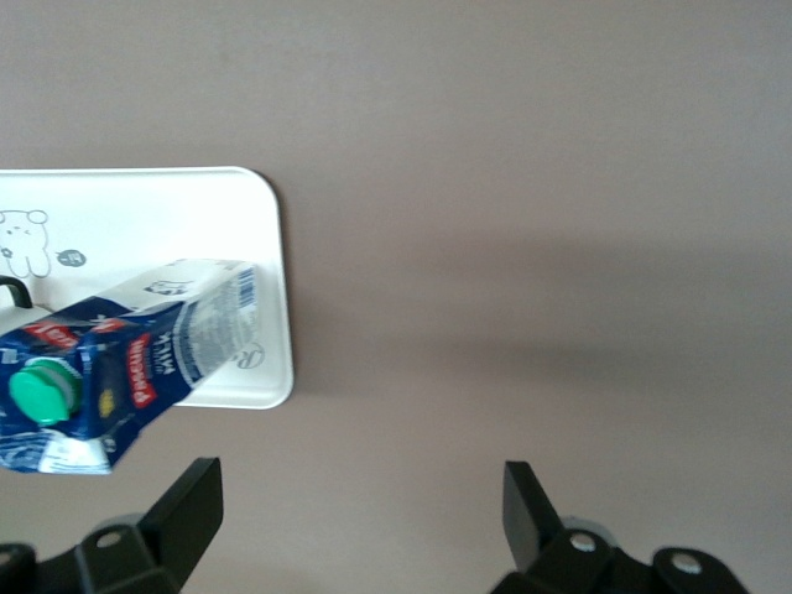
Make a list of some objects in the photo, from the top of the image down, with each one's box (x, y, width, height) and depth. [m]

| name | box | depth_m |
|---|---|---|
| white tray | [0, 167, 293, 241] | 0.424 |
| blue milk carton | [0, 260, 257, 214] | 0.242 |
| black handle object | [0, 275, 33, 34] | 0.427 |

